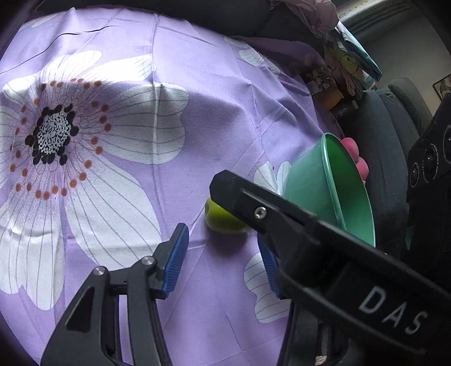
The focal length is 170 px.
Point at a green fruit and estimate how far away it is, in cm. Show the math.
Pixel: (221, 221)
Endpoints: (204, 209), (238, 233)
Apparent size = sqrt((238 - 204)^2 + (233 - 209)^2) = 42 px
Actual size: about 3.2 cm
Depth = focal length * actual size / apparent size = 170 * 3.2 / 42 = 13.0 cm
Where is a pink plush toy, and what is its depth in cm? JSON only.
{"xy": [348, 142], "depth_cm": 46.0}
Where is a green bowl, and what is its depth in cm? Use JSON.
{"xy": [324, 183], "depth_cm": 13.9}
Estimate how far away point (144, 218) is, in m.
0.116
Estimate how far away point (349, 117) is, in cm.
58.2
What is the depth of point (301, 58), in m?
0.415
